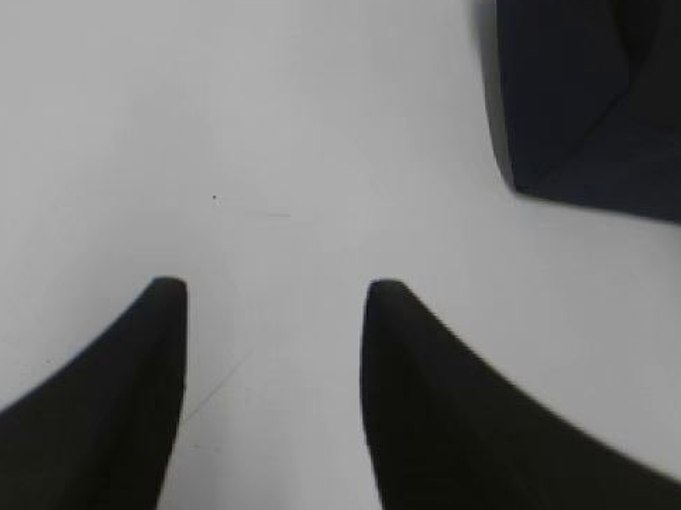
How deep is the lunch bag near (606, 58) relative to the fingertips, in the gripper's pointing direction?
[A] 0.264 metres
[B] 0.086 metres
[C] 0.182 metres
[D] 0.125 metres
[A]
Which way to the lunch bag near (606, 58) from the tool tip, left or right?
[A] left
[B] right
[B]
